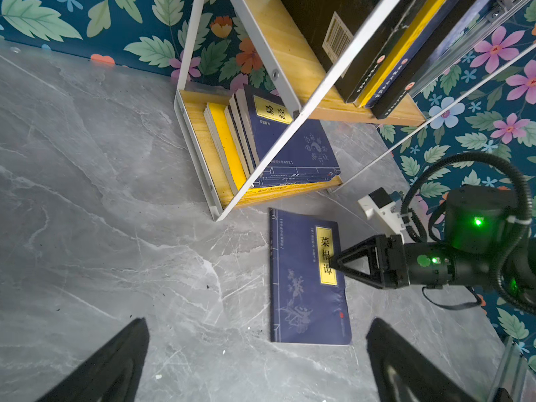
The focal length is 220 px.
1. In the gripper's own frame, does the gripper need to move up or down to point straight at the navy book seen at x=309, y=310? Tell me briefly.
Move the gripper down.
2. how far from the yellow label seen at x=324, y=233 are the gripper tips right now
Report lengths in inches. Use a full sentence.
Distance from the claw tips to the yellow label seen at x=324, y=233 is estimated at 14.0 in.
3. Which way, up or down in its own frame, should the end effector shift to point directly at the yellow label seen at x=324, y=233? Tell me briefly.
The gripper should go down.
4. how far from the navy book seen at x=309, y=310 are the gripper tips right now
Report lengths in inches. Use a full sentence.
Distance from the claw tips to the navy book seen at x=309, y=310 is estimated at 10.9 in.
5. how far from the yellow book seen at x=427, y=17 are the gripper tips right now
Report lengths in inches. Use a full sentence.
Distance from the claw tips to the yellow book seen at x=427, y=17 is estimated at 8.3 in.
